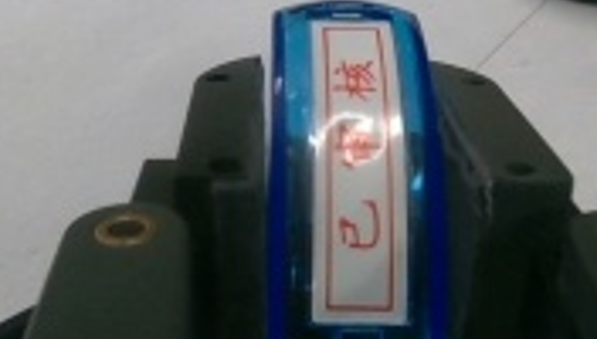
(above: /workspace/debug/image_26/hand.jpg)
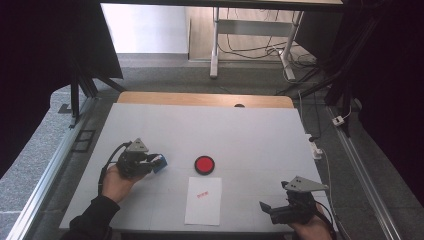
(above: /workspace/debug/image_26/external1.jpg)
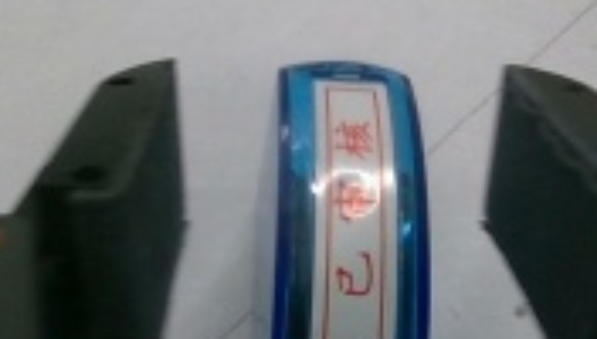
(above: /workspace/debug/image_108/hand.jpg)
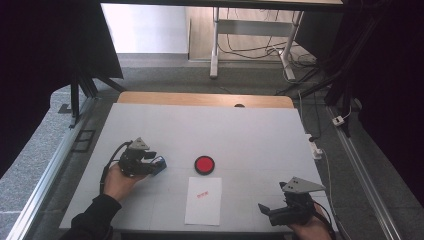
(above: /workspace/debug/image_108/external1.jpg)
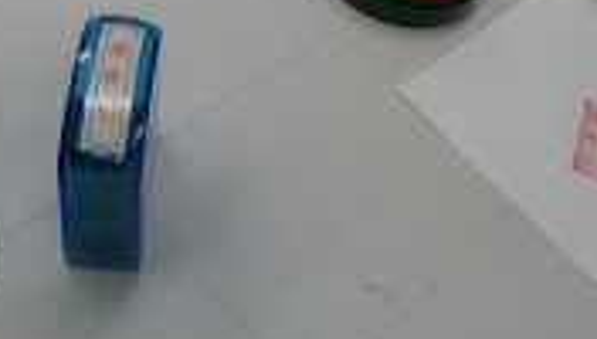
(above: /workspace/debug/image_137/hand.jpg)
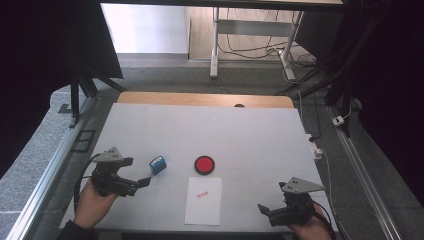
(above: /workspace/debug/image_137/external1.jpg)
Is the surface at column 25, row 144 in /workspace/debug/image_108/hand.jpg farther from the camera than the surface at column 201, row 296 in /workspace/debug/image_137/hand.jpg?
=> no
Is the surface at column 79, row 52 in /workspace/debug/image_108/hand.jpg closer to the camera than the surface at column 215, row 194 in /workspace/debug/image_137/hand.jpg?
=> yes
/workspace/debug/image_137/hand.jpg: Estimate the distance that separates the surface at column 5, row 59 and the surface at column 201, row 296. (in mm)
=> 102 mm
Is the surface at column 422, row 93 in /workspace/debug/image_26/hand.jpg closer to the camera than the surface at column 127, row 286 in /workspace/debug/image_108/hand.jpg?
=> no
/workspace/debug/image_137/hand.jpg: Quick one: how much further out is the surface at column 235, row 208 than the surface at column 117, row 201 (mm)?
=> 50 mm
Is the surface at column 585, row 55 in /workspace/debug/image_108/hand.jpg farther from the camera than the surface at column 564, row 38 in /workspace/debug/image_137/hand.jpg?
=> no
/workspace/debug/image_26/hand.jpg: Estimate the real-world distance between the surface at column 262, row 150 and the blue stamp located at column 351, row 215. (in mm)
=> 14 mm
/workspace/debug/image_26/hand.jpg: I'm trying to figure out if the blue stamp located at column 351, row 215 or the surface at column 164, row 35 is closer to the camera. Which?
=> the blue stamp located at column 351, row 215
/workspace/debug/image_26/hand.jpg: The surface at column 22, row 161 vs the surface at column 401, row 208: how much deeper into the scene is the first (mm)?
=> 75 mm
